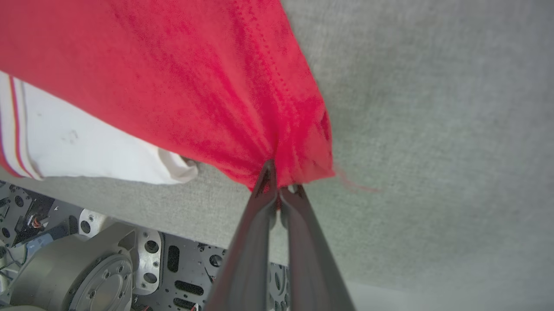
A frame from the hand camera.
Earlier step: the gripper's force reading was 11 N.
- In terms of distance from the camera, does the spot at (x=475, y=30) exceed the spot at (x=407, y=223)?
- No
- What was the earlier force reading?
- 11 N
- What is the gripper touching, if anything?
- red fabric
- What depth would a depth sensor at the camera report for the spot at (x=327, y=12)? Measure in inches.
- 3.8 in
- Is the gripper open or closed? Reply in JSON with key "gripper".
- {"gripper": "closed"}
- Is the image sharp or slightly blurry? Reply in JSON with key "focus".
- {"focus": "slightly blurry"}
